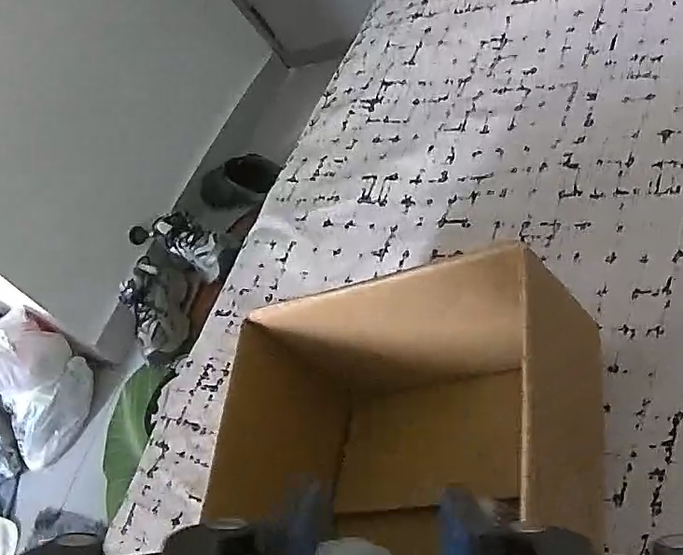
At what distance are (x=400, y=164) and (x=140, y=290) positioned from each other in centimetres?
94.0

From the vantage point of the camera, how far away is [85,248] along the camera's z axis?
4.630ft

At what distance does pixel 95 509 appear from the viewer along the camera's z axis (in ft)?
3.988

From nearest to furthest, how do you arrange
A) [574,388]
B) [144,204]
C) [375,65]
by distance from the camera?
[574,388] → [375,65] → [144,204]

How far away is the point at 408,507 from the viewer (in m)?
0.332

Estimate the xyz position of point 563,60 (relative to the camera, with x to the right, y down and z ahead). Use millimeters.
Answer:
(160, -161, 476)

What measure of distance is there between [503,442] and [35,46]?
1330mm

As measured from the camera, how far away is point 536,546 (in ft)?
0.290

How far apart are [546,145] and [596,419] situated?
21.2 centimetres

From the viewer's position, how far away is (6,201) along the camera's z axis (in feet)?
4.168

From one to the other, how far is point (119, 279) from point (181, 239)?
198 mm

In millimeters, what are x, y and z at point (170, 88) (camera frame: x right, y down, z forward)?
(-403, -447, 1566)

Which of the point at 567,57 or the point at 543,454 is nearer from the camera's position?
the point at 543,454

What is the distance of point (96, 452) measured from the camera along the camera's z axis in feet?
4.323

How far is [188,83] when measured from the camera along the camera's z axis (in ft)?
5.249

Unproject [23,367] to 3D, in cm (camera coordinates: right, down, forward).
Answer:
(-64.6, 17.2, 130.3)

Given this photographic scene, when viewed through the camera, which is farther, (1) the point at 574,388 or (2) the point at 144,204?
(2) the point at 144,204

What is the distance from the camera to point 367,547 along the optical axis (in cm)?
28.3

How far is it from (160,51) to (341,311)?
139.7cm

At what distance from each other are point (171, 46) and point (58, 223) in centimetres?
51.0

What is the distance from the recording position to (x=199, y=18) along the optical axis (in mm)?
1618

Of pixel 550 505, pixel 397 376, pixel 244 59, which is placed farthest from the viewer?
pixel 244 59

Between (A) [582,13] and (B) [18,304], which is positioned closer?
(A) [582,13]
